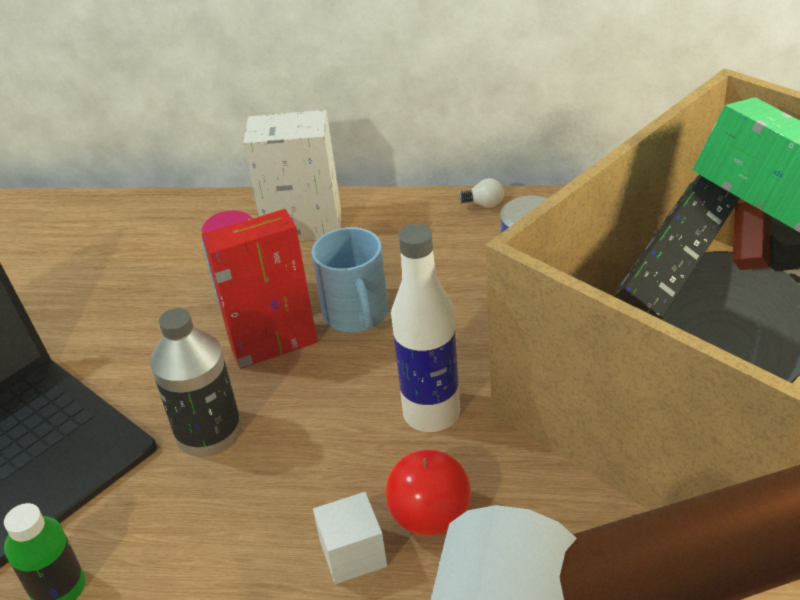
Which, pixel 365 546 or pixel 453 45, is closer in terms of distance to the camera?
pixel 365 546

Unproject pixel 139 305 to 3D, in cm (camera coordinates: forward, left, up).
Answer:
(124.2, 31.5, -0.7)

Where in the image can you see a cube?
(350, 537)

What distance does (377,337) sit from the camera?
1163mm

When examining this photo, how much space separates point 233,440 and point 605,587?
1.901 feet

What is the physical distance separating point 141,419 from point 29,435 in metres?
0.115

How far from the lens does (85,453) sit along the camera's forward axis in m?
1.049

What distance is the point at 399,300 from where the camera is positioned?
0.961m

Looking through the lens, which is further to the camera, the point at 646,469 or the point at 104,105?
the point at 104,105

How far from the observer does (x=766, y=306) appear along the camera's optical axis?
41.31 inches

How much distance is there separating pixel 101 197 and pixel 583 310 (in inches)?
32.13

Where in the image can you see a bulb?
(484, 194)

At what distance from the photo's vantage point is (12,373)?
1.136 metres

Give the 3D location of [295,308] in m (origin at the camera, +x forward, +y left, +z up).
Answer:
(1.121, 0.114, -0.009)

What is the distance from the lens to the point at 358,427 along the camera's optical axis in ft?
3.480

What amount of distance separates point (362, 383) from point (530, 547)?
0.571m

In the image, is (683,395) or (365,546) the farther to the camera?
(365,546)

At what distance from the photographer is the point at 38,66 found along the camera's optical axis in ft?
4.542

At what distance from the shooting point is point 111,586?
93.7 cm
